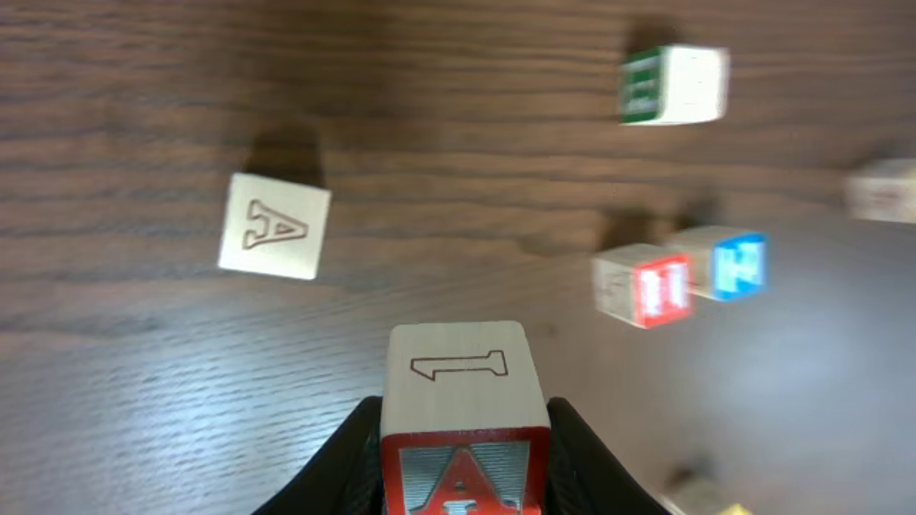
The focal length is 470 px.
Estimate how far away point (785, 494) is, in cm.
31.6
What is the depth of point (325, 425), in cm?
19.5
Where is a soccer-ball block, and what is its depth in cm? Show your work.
Pixel: (676, 76)
Endpoints: (674, 46), (674, 123)
Size in the image = 123 − 46 = 77 px
Real size ≈ 3.1 cm
Distance = focal length × real size / size in the image = 470 × 3.1 / 77 = 18.9 cm
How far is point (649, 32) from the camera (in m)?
0.217
